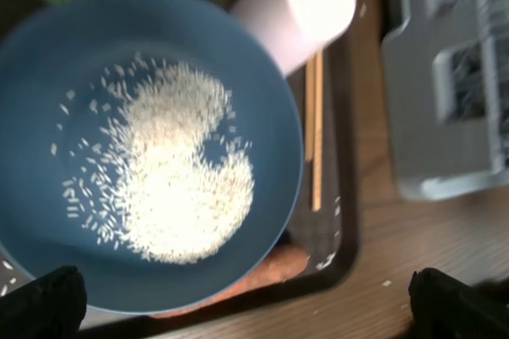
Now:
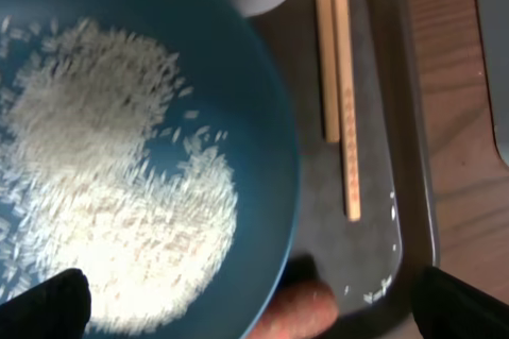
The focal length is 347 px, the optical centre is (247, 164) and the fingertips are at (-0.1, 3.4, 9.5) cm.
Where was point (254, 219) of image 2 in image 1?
[266, 195]
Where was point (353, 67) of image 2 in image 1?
[322, 119]
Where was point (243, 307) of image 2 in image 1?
[254, 251]
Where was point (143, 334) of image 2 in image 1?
[188, 263]
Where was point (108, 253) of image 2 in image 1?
[173, 206]
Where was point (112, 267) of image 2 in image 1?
[174, 216]
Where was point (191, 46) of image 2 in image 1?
[241, 88]
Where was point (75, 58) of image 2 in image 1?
[173, 84]
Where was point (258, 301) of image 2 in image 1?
[264, 248]
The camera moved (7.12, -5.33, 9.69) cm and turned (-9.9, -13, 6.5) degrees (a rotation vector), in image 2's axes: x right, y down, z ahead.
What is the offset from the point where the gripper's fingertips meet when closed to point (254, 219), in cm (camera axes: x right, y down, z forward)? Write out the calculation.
Same point in image 1: (266, 195)
Lens distortion: small
Corrected for the turn = (266, 195) rotated by (9.9, 13, -6.5) degrees = (348, 128)
Disparity in x = 348 - 254 = 94 px
Pixels from centre = 348 - 247 = 101 px
Depth = (focal length * move right - pixels from centre * move ahead) / disparity = (347 * 7.12 - 101 * 9.69) / 94 = (2470.64 - 978.69) / 94 = 1491.95 / 94 = 15.9 cm
Right of the camera = (x - centre x) * depth / focal length = (254 - 247) * 15.9 / 347 = 0.3 cm
Down from the camera = (y - centre y) * depth / focal length = (219 - 164) * 15.9 / 347 = 2.5 cm
From the fingertips = (right, down, depth) - fingertips = (0.3, 2.5, 15.9) - (-0.1, 3.4, 9.5) = (0.4, -0.9, 6.4) cm
Is that point where the fingertips would close? no
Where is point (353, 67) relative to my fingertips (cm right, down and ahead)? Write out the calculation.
Same point in image 1: (322, 119)
Lens distortion: small
Corrected for the turn = (322, 119) rotated by (9.9, 13, -6.5) degrees = (405, 35)
Disparity in x = 405 - 353 = 52 px
Pixels from centre = 405 - 247 = 158 px
Depth = (focal length * move right - pixels from centre * move ahead) / disparity = (347 * 7.12 - 158 * 9.69) / 52 = (2470.64 - 1531.02) / 52 = 939.62 / 52 = 18.1 cm
Right of the camera = (x - centre x) * depth / focal length = (353 - 247) * 18.1 / 347 = 5.5 cm
Down from the camera = (y - centre y) * depth / focal length = (67 - 164) * 18.1 / 347 = -5.1 cm
From the fingertips = (right, down, depth) - fingertips = (5.5, -5.1, 18.1) - (-0.1, 3.4, 9.5) = (5.6, -8.5, 8.6) cm
Is that point where the fingertips would close? no
